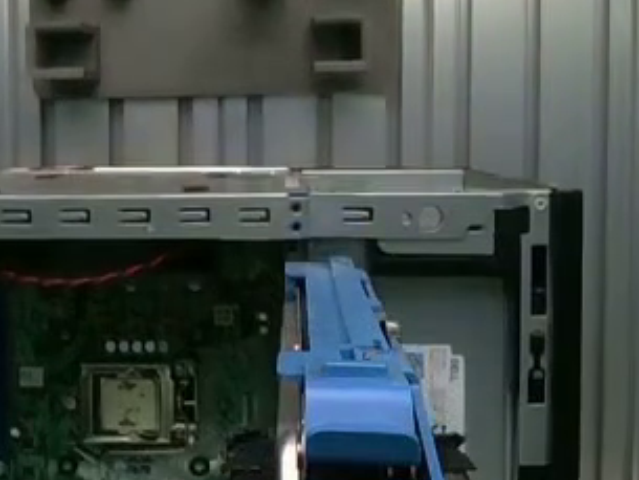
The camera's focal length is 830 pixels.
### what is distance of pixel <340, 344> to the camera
7.0 inches

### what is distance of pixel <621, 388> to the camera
19.6 inches

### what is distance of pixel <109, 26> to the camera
17.8 inches

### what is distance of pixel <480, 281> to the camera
12.8 inches

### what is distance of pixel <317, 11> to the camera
18.0 inches

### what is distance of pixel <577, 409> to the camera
12.6 inches

